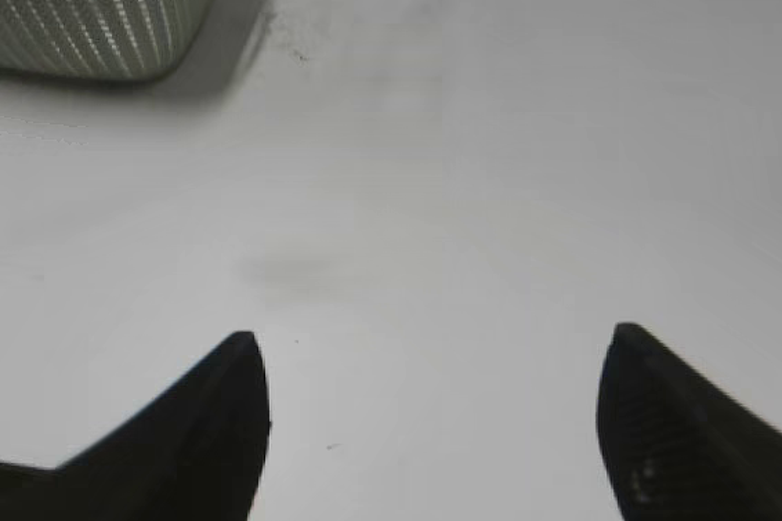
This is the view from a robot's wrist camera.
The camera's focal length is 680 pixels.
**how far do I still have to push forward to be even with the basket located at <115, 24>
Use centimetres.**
28.2 centimetres

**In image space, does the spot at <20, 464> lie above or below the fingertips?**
Below

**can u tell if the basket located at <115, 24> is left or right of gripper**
Left

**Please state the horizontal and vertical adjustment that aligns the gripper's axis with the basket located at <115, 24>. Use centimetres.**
16.5 centimetres left; 2.8 centimetres up

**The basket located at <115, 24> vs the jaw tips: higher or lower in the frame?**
Higher

